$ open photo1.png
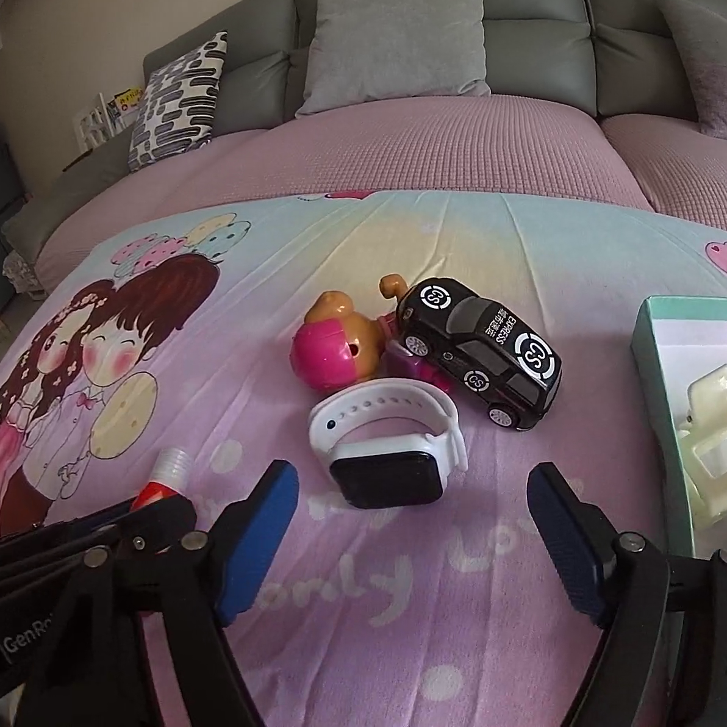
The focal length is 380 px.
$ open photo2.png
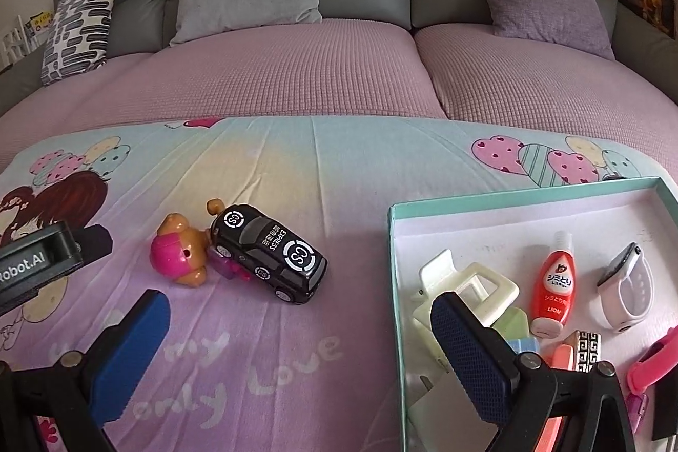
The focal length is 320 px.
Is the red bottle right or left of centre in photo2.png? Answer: Right.
